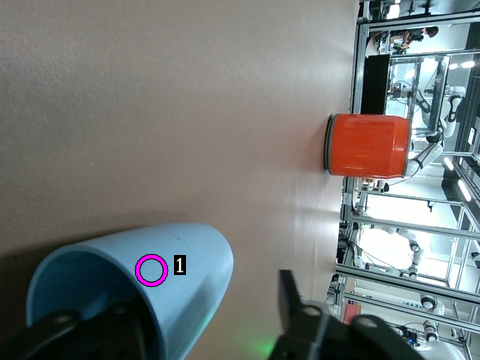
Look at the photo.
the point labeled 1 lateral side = left
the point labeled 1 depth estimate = 4.8 in
